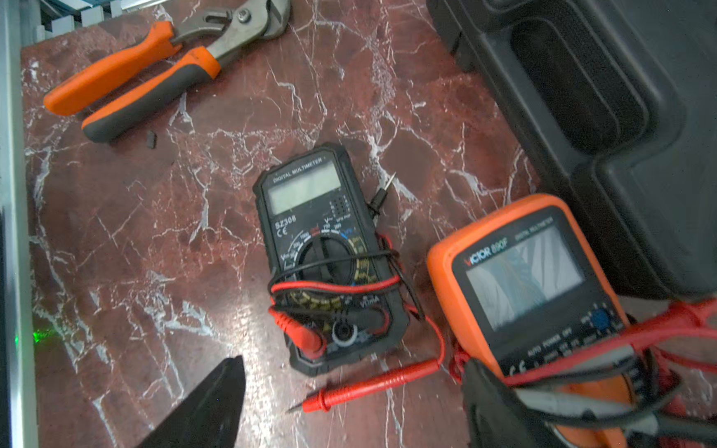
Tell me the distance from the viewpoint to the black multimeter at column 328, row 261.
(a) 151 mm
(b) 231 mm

a

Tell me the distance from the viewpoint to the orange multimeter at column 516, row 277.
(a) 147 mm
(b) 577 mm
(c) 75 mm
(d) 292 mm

a

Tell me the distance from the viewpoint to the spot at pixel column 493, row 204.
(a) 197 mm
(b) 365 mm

a

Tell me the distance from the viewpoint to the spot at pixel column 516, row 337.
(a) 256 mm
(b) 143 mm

b

